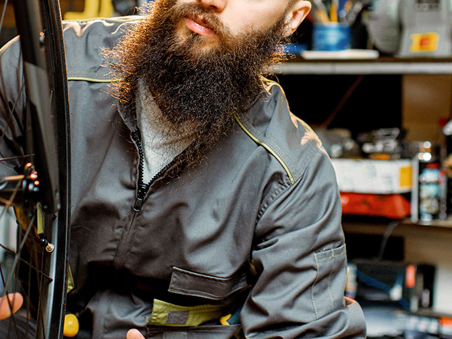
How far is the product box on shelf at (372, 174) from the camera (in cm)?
301.6
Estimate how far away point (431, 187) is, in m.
3.027
